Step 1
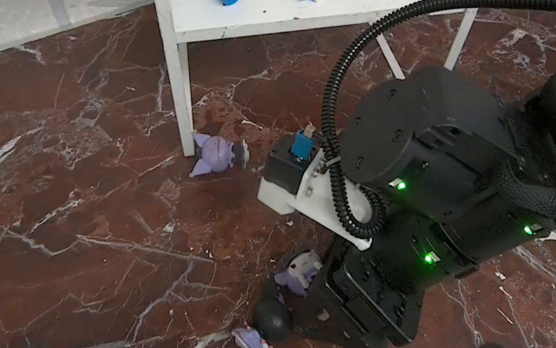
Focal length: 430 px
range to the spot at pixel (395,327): 11.5 inches
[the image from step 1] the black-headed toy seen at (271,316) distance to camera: 14.4 inches
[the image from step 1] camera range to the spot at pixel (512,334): 15.7 inches
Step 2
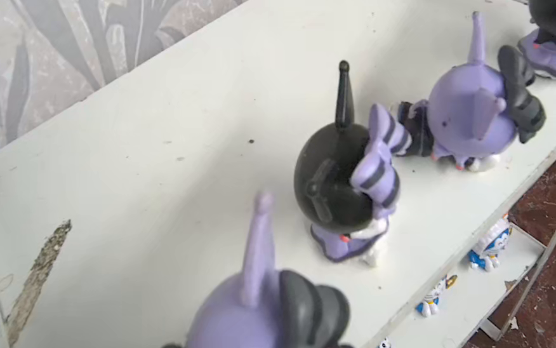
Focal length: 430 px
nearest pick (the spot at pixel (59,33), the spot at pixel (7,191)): The spot at pixel (7,191)
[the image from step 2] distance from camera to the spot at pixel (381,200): 5.0 inches
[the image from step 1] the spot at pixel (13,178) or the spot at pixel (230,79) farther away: The spot at pixel (230,79)
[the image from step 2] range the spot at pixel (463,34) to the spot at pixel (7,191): 9.8 inches
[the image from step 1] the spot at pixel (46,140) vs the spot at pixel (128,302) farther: The spot at pixel (46,140)
